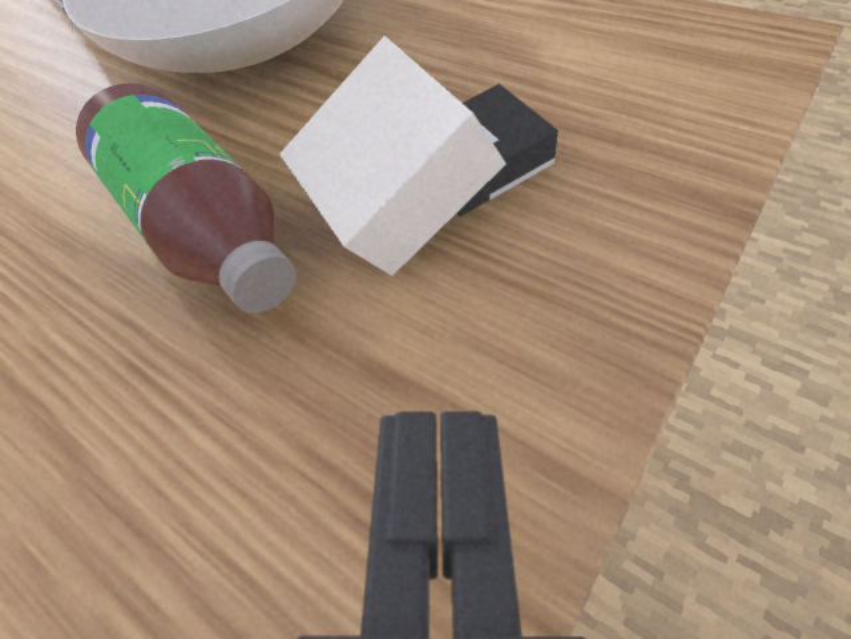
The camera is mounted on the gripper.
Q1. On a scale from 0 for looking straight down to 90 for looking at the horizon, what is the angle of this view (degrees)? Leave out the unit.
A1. 31

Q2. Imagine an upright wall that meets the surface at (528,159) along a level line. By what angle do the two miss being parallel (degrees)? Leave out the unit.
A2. 0

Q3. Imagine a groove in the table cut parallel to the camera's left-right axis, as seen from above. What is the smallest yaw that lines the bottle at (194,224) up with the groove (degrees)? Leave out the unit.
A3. 49

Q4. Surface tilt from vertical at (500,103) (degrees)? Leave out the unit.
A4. 90

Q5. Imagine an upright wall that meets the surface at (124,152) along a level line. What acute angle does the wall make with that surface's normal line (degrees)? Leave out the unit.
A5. 21

